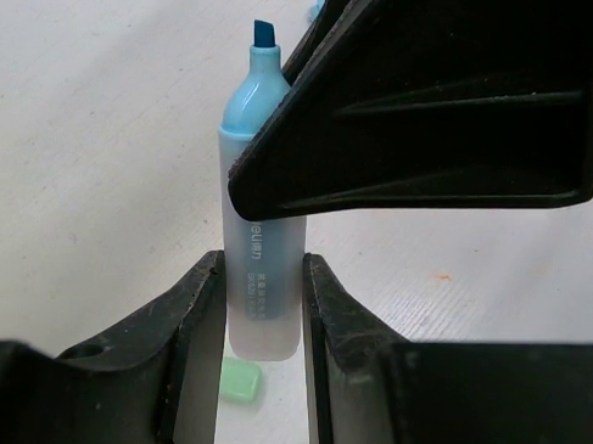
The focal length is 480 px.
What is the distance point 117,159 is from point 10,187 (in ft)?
0.24

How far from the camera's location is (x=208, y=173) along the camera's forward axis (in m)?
0.34

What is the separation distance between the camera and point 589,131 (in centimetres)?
9.3

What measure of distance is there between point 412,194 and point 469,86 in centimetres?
2.7

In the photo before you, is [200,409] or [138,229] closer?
[200,409]

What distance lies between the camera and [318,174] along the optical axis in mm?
114

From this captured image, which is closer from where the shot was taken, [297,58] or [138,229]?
[297,58]

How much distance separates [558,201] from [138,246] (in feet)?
0.90

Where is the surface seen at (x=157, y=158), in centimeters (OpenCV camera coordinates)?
(-9.9, -4.5, 33.8)

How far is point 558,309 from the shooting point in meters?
0.35

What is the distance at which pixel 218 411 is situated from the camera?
30.4cm

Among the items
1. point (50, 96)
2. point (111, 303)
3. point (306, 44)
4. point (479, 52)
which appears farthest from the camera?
point (50, 96)

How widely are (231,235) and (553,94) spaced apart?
0.09 m

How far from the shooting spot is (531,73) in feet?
0.32

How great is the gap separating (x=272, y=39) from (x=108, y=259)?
246 mm

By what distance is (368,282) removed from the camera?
0.34 metres

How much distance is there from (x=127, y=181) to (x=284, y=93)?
242mm

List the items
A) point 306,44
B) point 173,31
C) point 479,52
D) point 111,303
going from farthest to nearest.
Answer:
1. point 173,31
2. point 111,303
3. point 306,44
4. point 479,52

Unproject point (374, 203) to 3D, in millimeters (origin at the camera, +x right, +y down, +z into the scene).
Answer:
(19, -4, 116)

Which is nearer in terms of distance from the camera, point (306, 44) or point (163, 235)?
point (306, 44)

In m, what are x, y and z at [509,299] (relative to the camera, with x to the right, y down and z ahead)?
(0.152, 0.056, 0.346)

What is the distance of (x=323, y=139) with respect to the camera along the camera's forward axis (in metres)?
0.11

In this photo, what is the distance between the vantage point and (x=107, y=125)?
339 millimetres
